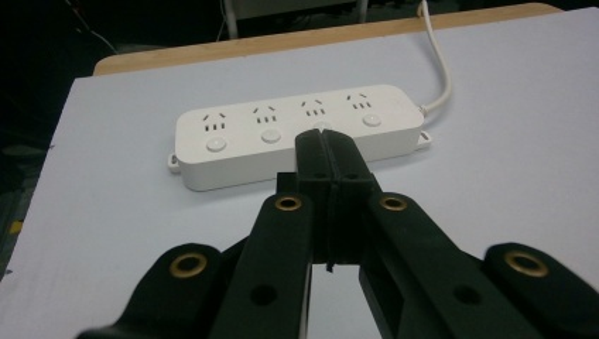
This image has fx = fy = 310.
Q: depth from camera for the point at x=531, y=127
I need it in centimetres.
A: Estimated at 30.3 centimetres.
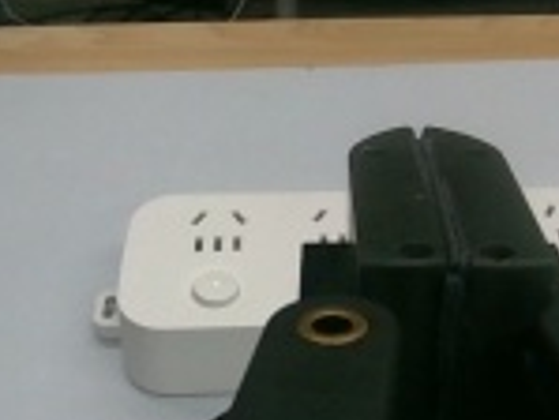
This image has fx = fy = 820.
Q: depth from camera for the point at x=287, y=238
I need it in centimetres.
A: Estimated at 28.0 centimetres.
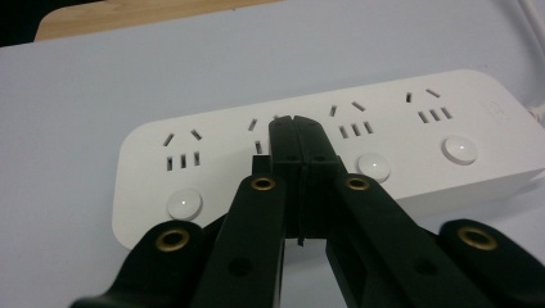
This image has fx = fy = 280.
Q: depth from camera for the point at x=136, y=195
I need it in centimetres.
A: Estimated at 12.0 centimetres.
